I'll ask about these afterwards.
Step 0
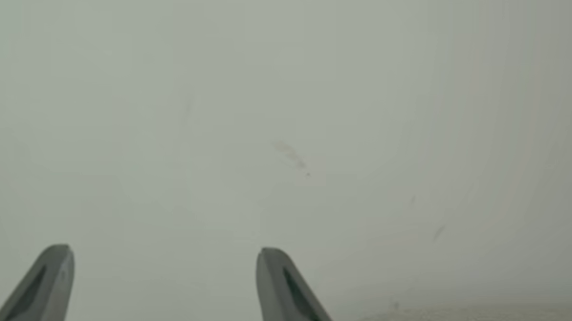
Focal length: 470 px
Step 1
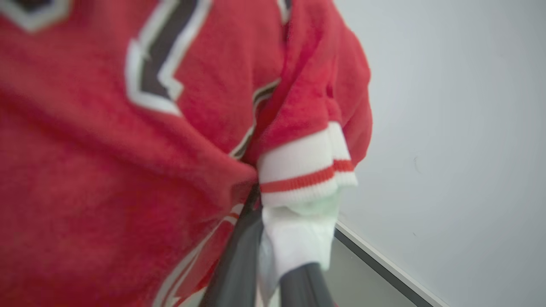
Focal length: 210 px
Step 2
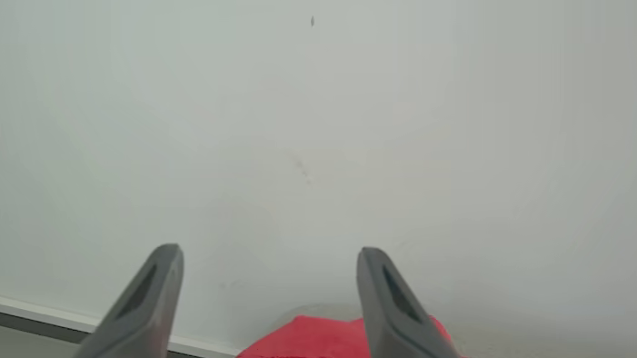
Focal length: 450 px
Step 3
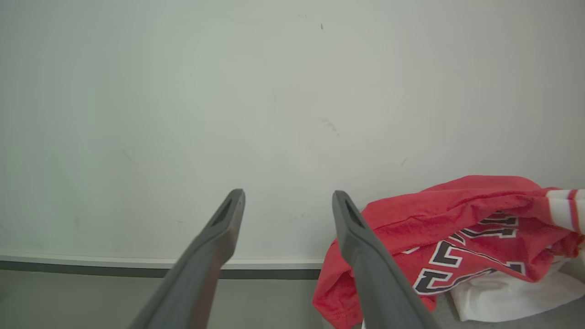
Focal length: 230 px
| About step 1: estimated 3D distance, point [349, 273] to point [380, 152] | 36.4 cm |
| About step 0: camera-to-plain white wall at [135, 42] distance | 44.0 cm |
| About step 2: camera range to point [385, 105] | 51.3 cm |
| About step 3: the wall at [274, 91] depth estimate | 40.7 cm |
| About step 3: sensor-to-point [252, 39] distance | 37.0 cm |
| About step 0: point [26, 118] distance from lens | 43.9 cm |
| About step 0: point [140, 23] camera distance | 43.6 cm |
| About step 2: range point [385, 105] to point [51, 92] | 39.5 cm |
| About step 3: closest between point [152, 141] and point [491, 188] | point [491, 188] |
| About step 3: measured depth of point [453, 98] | 40.7 cm |
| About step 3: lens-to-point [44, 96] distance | 41.2 cm |
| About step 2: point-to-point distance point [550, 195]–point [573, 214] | 4.2 cm |
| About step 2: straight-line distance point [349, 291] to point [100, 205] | 37.4 cm |
